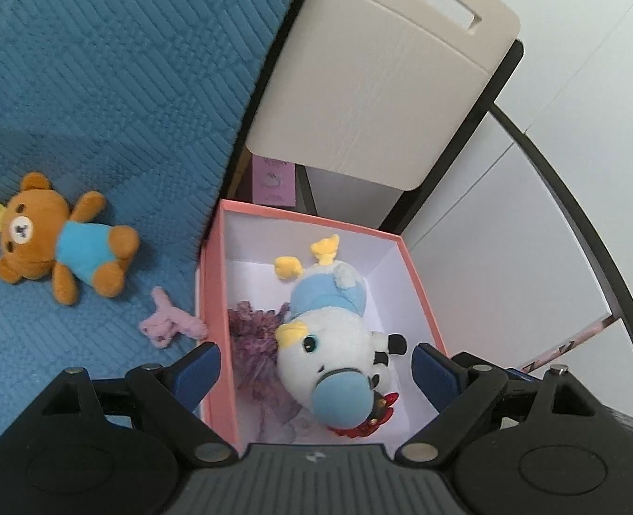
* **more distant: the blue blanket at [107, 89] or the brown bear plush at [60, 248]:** the brown bear plush
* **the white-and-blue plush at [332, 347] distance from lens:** 36.7cm
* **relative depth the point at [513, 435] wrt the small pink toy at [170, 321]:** -34.3cm
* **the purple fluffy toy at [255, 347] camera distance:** 41.3cm
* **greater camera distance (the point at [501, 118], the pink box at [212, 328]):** the point at [501, 118]
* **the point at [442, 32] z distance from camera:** 35.9cm
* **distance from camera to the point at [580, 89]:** 40.2cm
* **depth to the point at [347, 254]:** 56.2cm
